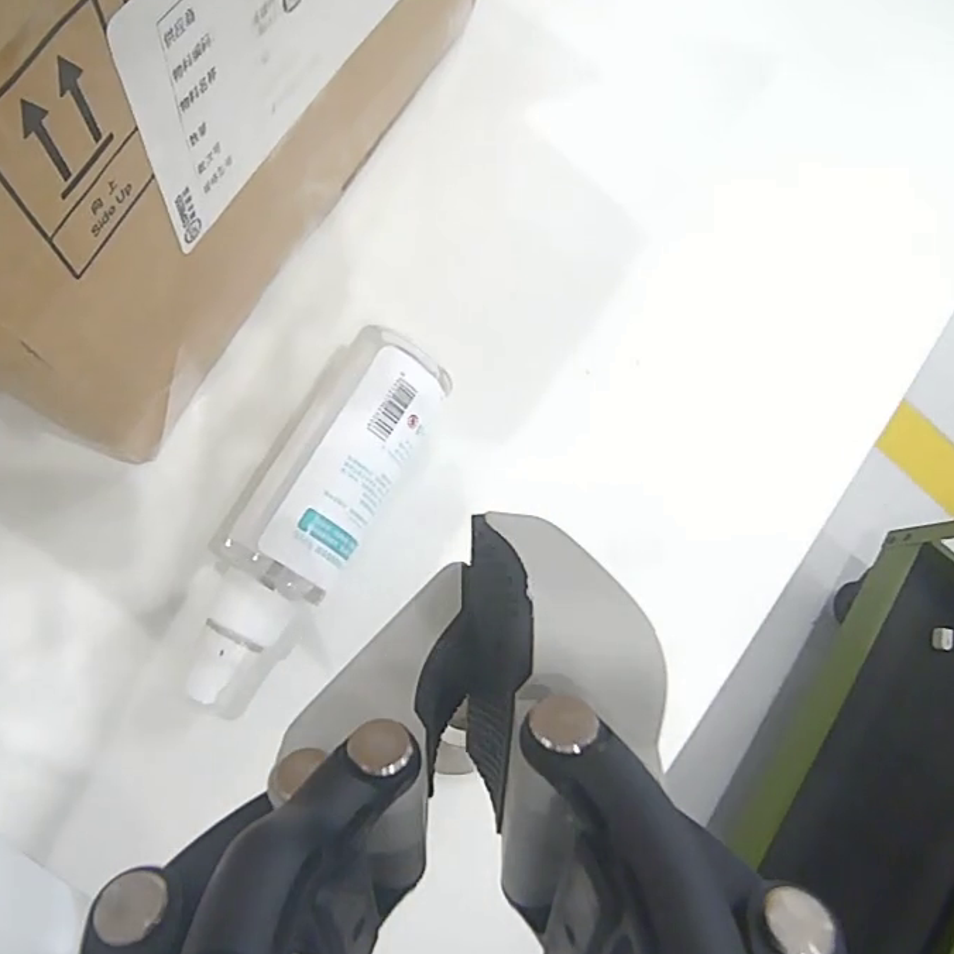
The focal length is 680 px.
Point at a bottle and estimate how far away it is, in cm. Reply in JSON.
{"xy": [295, 529], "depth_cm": 22.5}
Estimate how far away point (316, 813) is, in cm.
7.9
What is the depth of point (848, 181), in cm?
31.6
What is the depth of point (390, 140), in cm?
27.9
